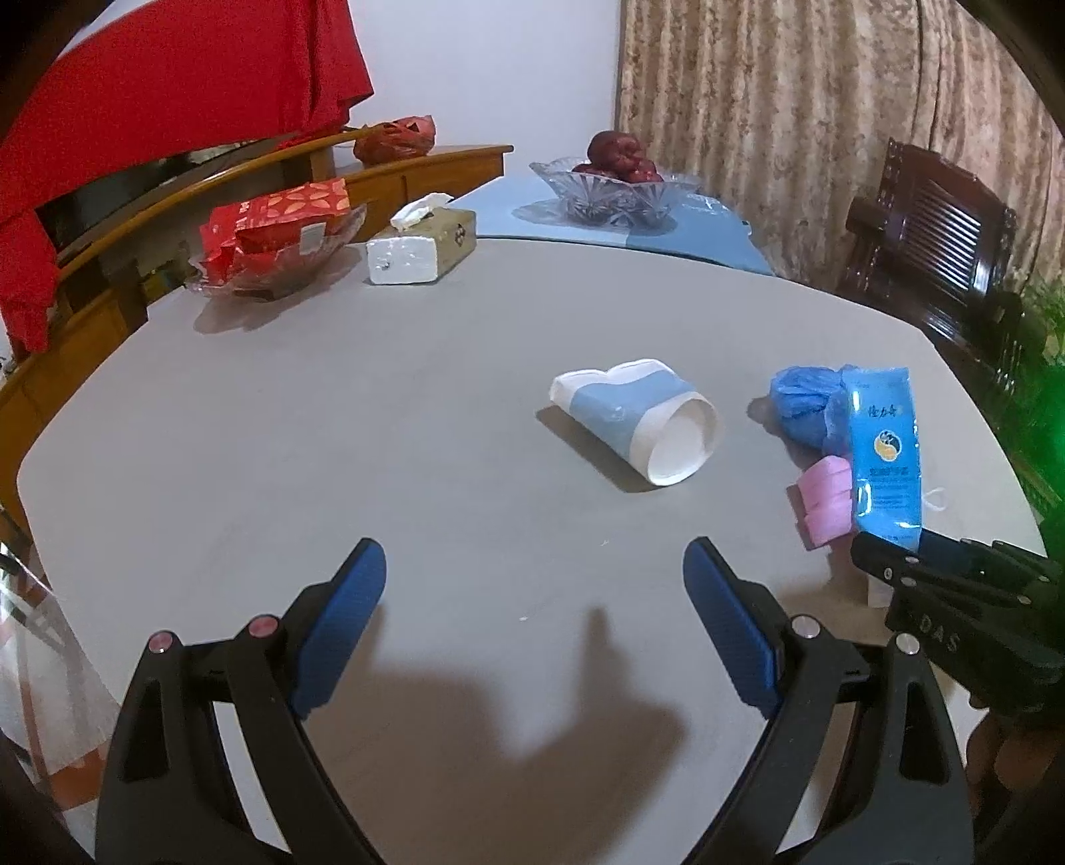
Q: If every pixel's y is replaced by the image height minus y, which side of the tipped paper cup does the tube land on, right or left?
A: right
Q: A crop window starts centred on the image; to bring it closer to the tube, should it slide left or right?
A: right
